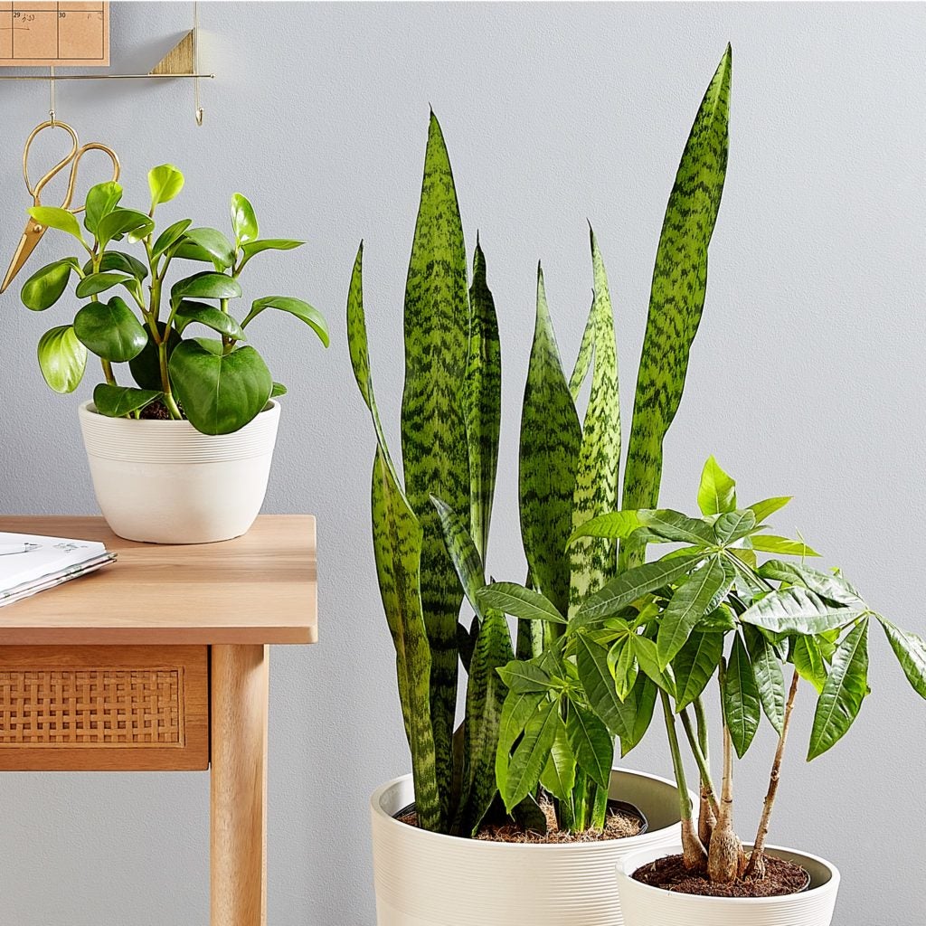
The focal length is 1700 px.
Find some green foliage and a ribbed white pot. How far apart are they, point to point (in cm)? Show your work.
Green foliage: at (152, 322), depth ≈ 140.8 cm
Ribbed white pot: at (178, 475), depth ≈ 139.8 cm
Gap across the image ≈ 12.8 cm
Depth gap = 140.8 − 139.8 = 1.0 cm
Distance = √(gap across the image² + depth gap²) = √(12.8² + 1.0²) = 12.8 cm
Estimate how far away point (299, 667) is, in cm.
166.7
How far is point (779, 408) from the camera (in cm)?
169.0
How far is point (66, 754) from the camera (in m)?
1.217
